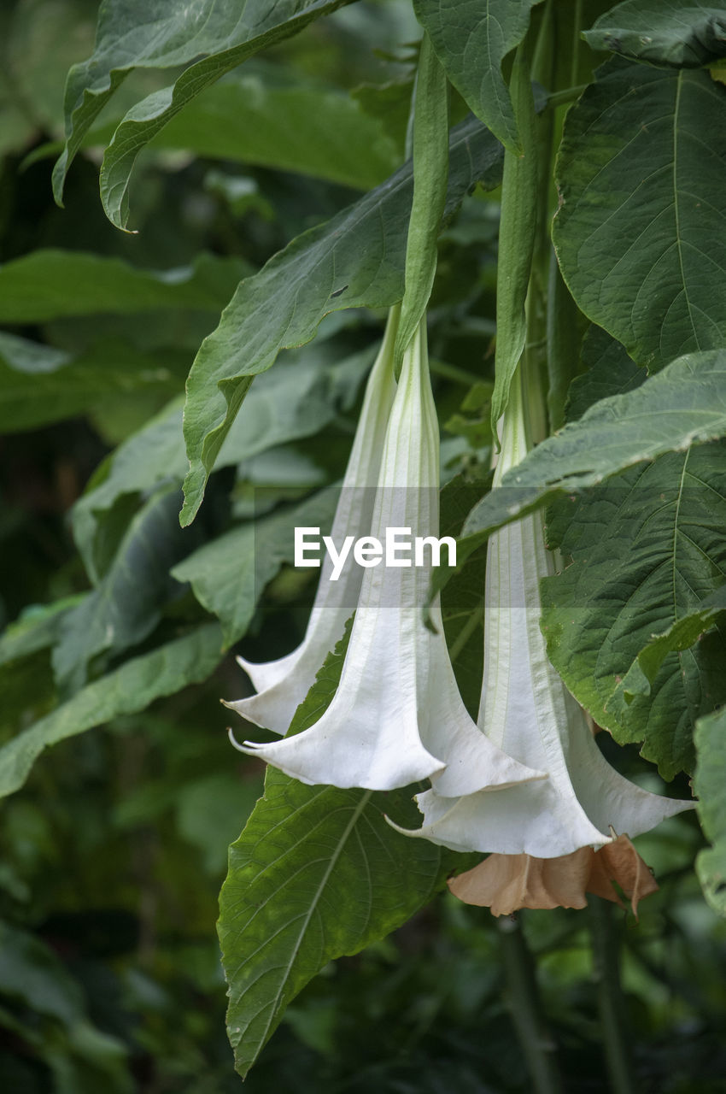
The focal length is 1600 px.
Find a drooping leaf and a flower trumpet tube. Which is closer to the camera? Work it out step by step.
Drooping leaf: at (313, 883), depth ≈ 64.5 cm
Flower trumpet tube: at (534, 718), depth ≈ 58.0 cm
Comparison: 58.0 < 64.5
Answer: flower trumpet tube
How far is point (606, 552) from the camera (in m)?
0.592
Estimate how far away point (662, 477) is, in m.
0.598
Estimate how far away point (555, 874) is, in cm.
59.2
